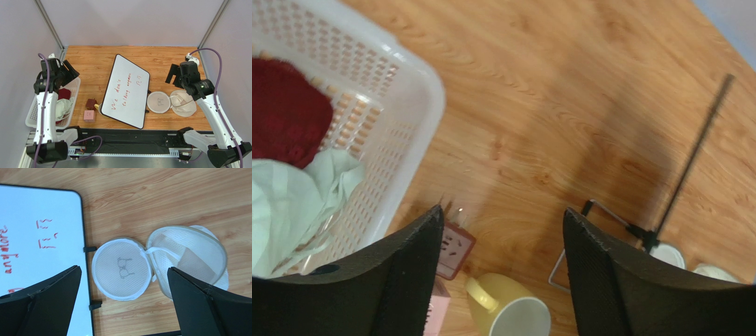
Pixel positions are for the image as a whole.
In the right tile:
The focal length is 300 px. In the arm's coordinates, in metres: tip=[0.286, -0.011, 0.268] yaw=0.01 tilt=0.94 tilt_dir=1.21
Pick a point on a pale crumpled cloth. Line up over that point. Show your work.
Pale crumpled cloth: at (264, 210)
Where the gripper would land: (414, 180)
Gap right in the picture ≈ -0.140 m
Gap up in the picture ≈ -0.023 m
Picture right, in the arm's axes = (cos(yaw), sin(yaw)) = (cos(0.01), sin(0.01)) = (1.000, 0.010)
Picture up, in the arm's axes = (-sin(yaw), cos(yaw)) = (-0.010, 1.000)
Move = gap right × picture right + gap up × picture up = -0.140 × (1.000, 0.010) + (-0.023) × (-0.010, 1.000) = (-0.140, -0.024) m
Goal = tip + move = (0.286, -0.011) + (-0.140, -0.024) = (0.146, -0.035) m
Length of the move = √((-0.140)² + (-0.024)²) = 0.142 m
Lined up before moving (within 0.02 m)? 0.142 ≥ 0.02, so no
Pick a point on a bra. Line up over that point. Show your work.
Bra: at (257, 108)
Where the gripper would land: (414, 180)
Gap right in the picture ≈ -0.148 m
Gap up in the picture ≈ 0.070 m
Picture right, in the arm's axes = (cos(yaw), sin(yaw)) = (cos(0.01), sin(0.01)) = (1.000, 0.010)
Picture up, in the arm's axes = (-sin(yaw), cos(yaw)) = (-0.010, 1.000)
Move = gap right × picture right + gap up × picture up = -0.148 × (1.000, 0.010) + 0.070 × (-0.010, 1.000) = (-0.149, 0.069) m
Goal = tip + move = (0.286, -0.011) + (-0.149, 0.069) = (0.137, 0.058) m
Length of the move = √((-0.149)² + 0.069²) = 0.164 m
Lined up before moving (within 0.02 m)? 0.164 ≥ 0.02, so no
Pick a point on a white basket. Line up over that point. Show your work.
White basket: at (411, 77)
Where the gripper would land: (414, 180)
Gap right in the picture ≈ -0.020 m
Gap up in the picture ≈ 0.099 m
Picture right, in the arm's axes = (cos(yaw), sin(yaw)) = (cos(0.01), sin(0.01)) = (1.000, 0.010)
Picture up, in the arm's axes = (-sin(yaw), cos(yaw)) = (-0.010, 1.000)
Move = gap right × picture right + gap up × picture up = -0.020 × (1.000, 0.010) + 0.099 × (-0.010, 1.000) = (-0.021, 0.099) m
Goal = tip + move = (0.286, -0.011) + (-0.021, 0.099) = (0.265, 0.088) m
Length of the move = √((-0.021)² + 0.099²) = 0.101 m
Lined up before moving (within 0.02 m)? 0.101 ≥ 0.02, so no
